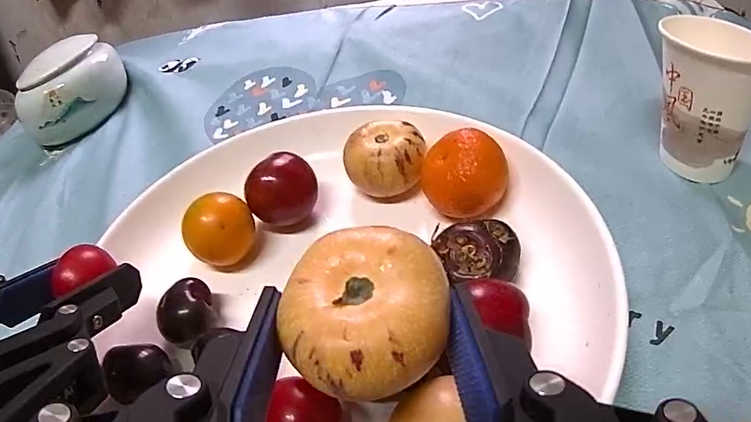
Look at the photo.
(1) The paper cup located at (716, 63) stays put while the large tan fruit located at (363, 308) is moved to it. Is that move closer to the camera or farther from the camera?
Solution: Farther
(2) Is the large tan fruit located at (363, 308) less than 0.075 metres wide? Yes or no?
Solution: Yes
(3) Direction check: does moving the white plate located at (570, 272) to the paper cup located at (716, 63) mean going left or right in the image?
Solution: Right
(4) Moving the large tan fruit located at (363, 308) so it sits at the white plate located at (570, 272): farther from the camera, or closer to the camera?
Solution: Farther
